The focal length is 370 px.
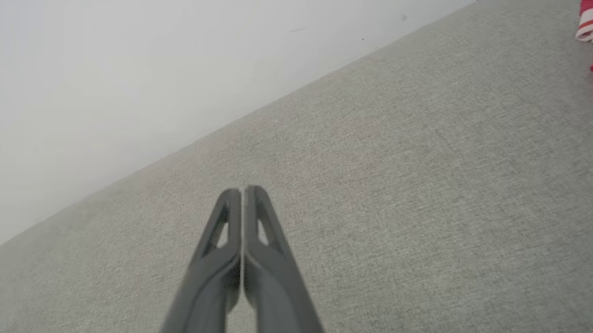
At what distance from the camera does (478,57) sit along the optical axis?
32.4cm

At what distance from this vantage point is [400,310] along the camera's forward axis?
8.08 inches

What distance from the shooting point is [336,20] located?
0.57 metres

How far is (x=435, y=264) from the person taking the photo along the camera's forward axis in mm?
213

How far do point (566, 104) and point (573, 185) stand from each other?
6.5 cm

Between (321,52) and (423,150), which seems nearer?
(423,150)

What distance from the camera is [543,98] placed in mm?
260

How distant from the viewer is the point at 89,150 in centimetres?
57.0

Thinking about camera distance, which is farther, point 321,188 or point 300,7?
point 300,7

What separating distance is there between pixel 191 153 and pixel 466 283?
0.32m

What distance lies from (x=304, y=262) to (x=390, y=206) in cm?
6.5

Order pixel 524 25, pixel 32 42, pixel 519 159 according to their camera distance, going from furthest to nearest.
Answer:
pixel 32 42, pixel 524 25, pixel 519 159

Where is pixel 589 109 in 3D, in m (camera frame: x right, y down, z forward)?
(0.171, -0.034, 0.239)

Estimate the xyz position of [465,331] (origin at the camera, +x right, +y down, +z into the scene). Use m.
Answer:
(0.077, 0.075, 0.189)

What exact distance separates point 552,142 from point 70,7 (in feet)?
1.79

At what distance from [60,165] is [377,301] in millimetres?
566

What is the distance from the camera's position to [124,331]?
270 millimetres

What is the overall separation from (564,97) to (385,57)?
0.587ft

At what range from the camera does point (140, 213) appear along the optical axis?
38.1 cm

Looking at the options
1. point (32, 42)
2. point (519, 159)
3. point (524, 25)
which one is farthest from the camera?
point (32, 42)

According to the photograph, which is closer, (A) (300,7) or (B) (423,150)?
(B) (423,150)

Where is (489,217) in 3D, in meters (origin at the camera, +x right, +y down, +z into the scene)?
(0.102, 0.027, 0.218)

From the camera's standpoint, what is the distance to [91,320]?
0.965ft
